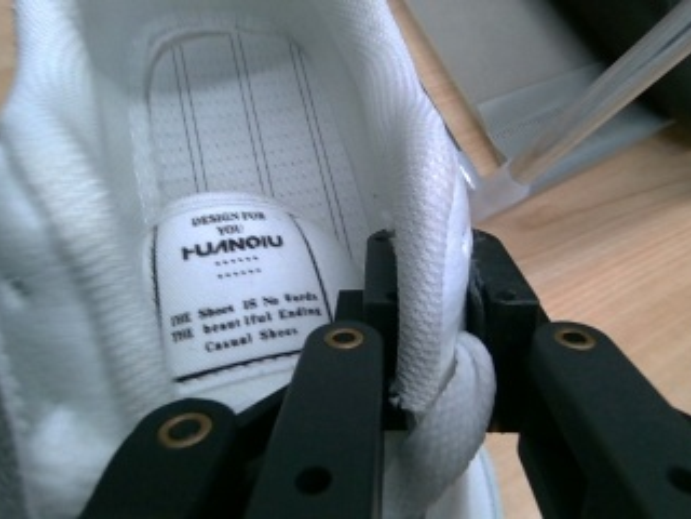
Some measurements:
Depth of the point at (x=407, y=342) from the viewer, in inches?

It's 3 in away.

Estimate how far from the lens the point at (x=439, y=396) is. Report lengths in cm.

8 cm, roughly.

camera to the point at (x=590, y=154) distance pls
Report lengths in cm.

20 cm, roughly.

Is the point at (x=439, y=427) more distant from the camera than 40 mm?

yep

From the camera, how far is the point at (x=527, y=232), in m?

That's 0.19 m.

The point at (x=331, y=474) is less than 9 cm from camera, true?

yep

